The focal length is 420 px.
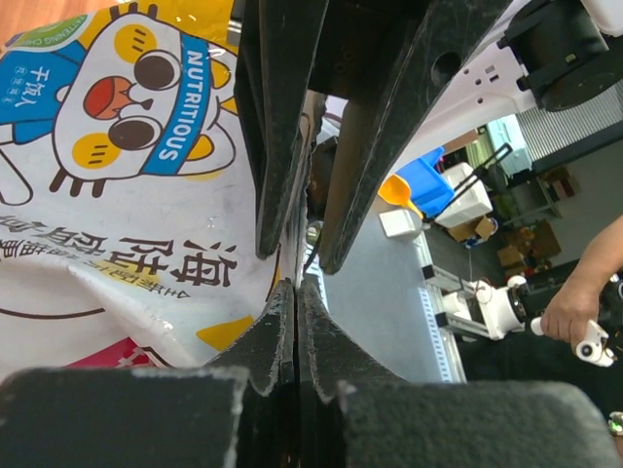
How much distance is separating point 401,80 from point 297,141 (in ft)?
0.12

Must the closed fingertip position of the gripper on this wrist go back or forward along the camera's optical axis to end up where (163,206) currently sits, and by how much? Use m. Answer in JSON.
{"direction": "forward", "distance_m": 0.045}

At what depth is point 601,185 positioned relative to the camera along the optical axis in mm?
4186

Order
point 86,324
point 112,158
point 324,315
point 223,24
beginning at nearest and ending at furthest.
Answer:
point 324,315, point 86,324, point 112,158, point 223,24

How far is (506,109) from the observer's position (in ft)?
1.34

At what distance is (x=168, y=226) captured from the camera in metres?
0.19

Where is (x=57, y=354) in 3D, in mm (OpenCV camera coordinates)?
(-101, 48, 163)

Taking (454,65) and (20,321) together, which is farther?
(20,321)

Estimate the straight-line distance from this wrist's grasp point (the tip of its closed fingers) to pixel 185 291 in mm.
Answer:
47

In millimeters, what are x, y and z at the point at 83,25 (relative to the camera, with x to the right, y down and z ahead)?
(-130, -119, 236)

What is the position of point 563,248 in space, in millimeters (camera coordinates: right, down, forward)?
(2567, 145, 4333)

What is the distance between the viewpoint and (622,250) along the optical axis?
879 mm

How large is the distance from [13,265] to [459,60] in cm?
16.9

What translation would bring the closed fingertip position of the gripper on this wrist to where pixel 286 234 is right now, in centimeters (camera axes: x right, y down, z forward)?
(-0.5, -1.9, 1.9)

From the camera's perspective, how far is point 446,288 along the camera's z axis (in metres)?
1.00

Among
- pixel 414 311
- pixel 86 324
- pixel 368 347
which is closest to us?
pixel 86 324

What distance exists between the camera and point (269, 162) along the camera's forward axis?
0.447ft

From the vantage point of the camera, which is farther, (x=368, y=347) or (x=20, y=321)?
(x=368, y=347)

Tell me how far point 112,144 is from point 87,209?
37mm

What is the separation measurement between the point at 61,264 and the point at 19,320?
42 mm

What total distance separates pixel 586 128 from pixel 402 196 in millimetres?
4074

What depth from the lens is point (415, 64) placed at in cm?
12.6

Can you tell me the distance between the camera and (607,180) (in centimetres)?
416.5

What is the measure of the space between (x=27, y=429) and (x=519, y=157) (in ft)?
14.67

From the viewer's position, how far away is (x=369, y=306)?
0.70 m

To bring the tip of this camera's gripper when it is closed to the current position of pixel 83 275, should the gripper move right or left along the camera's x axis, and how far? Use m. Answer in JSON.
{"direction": "left", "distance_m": 0.074}

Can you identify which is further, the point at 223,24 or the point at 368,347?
the point at 368,347
